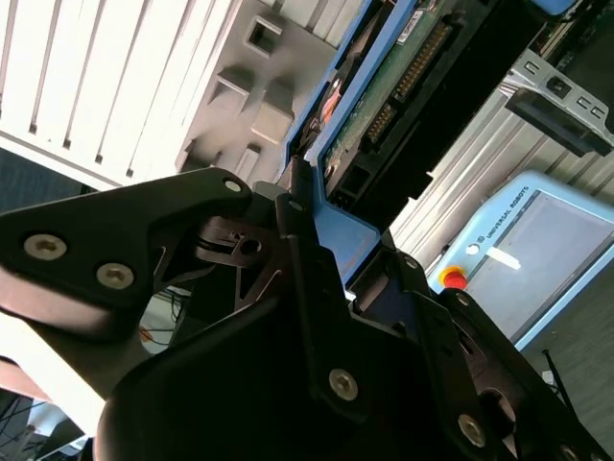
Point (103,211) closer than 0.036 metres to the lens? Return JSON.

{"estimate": false}

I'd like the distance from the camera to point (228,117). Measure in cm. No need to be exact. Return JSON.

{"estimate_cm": 44}

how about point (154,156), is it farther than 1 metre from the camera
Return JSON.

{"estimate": false}

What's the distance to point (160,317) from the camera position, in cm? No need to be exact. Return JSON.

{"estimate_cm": 149}

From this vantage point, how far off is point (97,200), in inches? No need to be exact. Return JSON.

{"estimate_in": 3}

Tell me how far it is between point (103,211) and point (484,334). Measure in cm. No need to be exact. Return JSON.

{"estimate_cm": 11}

